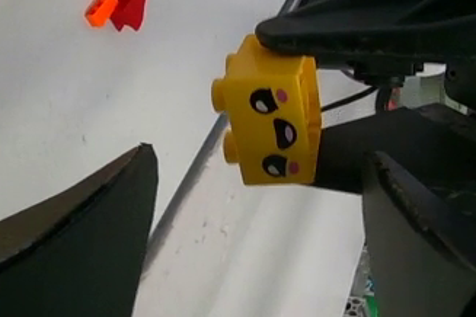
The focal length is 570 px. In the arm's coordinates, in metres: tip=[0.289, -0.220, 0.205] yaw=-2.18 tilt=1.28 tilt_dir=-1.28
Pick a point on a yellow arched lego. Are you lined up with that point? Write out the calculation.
Yellow arched lego: pixel (270, 93)
Where the gripper would land if it went straight down: (256, 158)
Offset right in the picture ≈ -0.008 m, ignoring height (the point only appears right of the landing spot because of the viewpoint)
Offset up in the picture ≈ 0.016 m
Picture right, in the arm's axes = (cos(yaw), sin(yaw)) = (cos(-2.18), sin(-2.18)) = (-0.572, -0.820)
Picture up, in the arm's axes = (-sin(yaw), cos(yaw)) = (0.820, -0.572)
Move = offset right * picture right + offset up * picture up = -0.008 * (-0.572, -0.820) + 0.016 * (0.820, -0.572) = (0.018, -0.003) m
New position = tip + move = (0.289, -0.220) + (0.018, -0.003) = (0.307, -0.223) m
Length of the move = sqrt(0.018^2 + (-0.003)^2) = 0.018 m
Lined up (within 0.02 m)? 0.018 < 0.02, so yes
